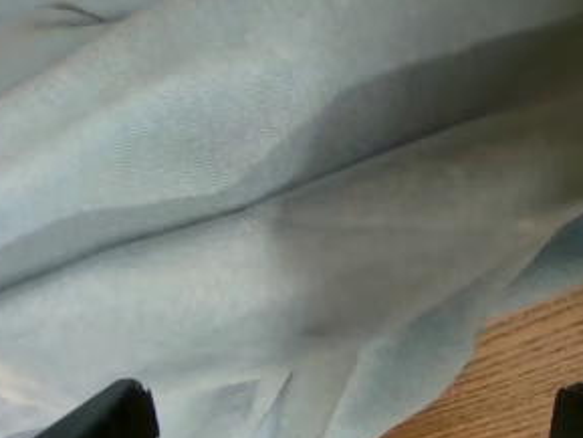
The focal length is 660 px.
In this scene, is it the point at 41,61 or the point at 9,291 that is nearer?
the point at 41,61

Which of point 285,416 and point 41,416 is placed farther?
point 41,416

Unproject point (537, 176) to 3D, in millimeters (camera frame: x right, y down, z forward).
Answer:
(51, -9, 131)

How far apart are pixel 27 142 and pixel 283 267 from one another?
2.75 inches

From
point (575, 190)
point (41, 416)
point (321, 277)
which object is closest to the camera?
point (575, 190)

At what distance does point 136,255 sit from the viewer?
0.567 feet

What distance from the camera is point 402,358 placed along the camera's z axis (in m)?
0.169

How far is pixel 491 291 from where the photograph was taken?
152 mm

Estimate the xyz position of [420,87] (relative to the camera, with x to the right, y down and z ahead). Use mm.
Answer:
(28, -28, 138)

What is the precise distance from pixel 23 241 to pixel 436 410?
0.129 metres

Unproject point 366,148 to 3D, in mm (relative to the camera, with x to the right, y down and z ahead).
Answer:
(17, -16, 147)

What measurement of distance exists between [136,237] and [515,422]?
0.121 metres

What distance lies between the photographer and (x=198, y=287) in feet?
0.556

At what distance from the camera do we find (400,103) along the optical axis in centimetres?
14.0

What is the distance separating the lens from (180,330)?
0.177 metres

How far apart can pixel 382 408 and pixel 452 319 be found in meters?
0.037

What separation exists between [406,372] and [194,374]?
5.7 cm

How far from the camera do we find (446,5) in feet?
0.421

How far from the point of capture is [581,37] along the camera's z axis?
0.126 m

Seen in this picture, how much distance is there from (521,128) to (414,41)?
29mm

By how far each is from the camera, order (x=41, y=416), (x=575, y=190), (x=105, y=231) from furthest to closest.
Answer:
(x=41, y=416) > (x=105, y=231) > (x=575, y=190)

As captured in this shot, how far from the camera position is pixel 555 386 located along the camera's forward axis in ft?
0.593
